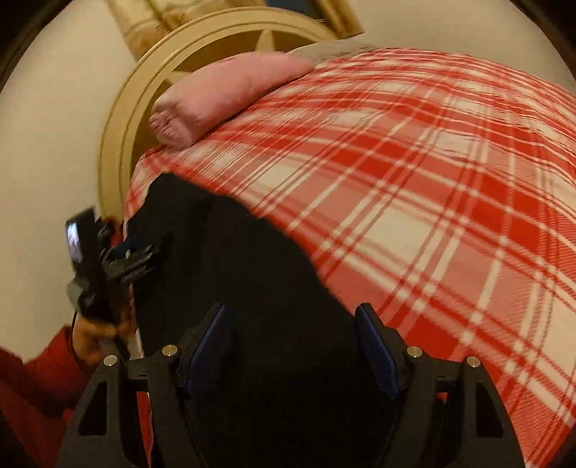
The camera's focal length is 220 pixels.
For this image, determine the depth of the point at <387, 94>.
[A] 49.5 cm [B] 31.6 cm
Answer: B
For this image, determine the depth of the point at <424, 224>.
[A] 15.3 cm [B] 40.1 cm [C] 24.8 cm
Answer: A
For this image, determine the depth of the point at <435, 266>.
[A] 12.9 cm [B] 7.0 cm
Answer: A
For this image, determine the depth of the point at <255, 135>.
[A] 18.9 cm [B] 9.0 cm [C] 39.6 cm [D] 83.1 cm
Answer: C
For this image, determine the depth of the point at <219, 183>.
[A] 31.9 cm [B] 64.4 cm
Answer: A
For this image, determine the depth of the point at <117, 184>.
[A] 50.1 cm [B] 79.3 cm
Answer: B
